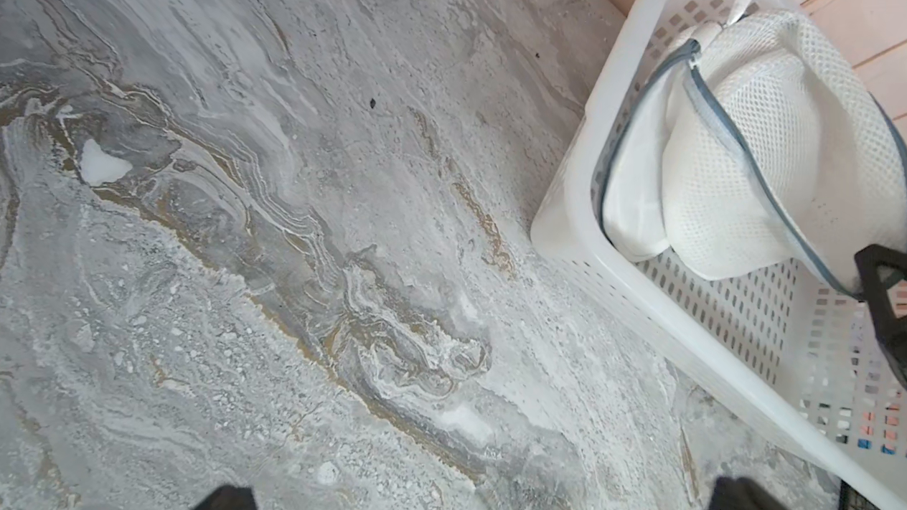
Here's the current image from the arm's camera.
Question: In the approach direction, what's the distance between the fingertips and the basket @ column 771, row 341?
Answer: Approx. 259mm

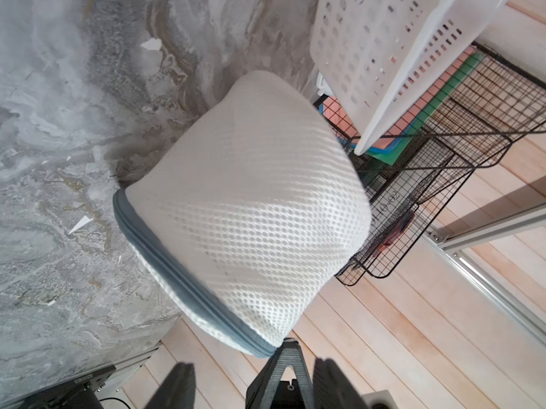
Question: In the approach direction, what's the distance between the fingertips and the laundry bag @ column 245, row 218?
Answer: Approx. 77mm

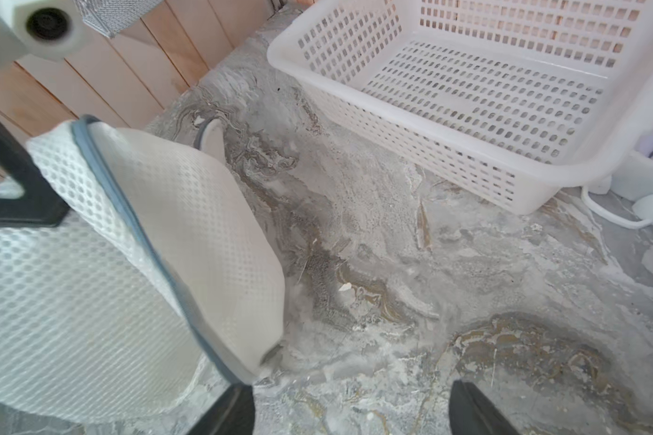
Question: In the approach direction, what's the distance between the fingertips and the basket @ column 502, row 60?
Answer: Approx. 382mm

